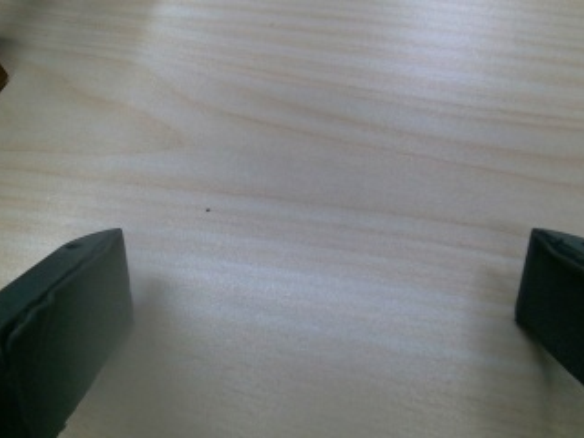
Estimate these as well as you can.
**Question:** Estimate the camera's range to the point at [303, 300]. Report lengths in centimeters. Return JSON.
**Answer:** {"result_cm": 10}

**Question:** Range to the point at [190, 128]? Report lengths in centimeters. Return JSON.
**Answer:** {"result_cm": 12}

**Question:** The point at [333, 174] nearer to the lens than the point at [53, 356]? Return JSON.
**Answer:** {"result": false}

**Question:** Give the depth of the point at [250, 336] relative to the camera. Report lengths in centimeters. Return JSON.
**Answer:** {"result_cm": 10}

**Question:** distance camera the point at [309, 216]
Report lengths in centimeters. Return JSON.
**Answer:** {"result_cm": 11}

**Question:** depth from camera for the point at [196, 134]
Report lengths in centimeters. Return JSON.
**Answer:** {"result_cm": 12}

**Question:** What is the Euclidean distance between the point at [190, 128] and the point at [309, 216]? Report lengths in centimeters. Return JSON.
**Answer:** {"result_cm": 5}

